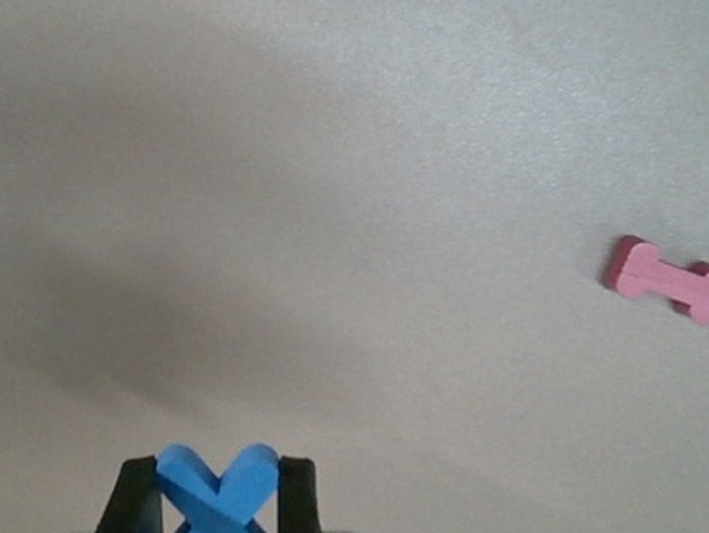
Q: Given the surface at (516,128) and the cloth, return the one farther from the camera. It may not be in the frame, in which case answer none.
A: none
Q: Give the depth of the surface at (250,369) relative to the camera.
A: Its depth is about 0.226 m.
